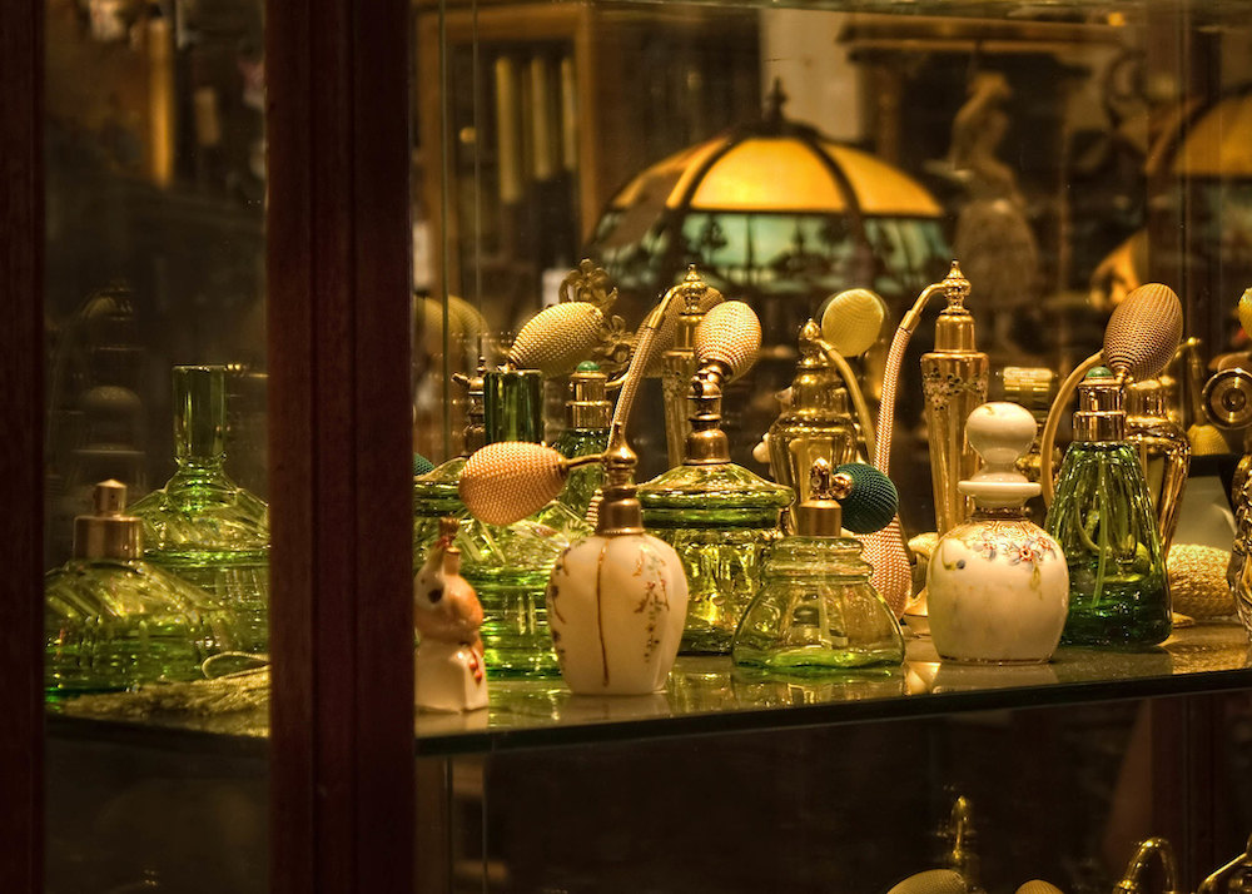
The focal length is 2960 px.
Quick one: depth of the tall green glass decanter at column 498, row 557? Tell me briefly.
Looks like 1.32 m.
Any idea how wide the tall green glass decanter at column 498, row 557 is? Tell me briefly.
Around 0.08 m across.
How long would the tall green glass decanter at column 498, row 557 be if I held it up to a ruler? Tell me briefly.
0.14 m end to end.
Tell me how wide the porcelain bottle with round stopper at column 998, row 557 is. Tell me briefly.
0.06 m or so.
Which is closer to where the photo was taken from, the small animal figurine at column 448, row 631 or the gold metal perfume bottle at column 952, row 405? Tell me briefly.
That's the small animal figurine.
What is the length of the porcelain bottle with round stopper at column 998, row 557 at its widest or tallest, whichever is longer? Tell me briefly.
It's about 0.12 m long.
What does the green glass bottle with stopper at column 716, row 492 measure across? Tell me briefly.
Maybe 0.07 m.
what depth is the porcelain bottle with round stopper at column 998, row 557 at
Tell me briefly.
1.35 m.
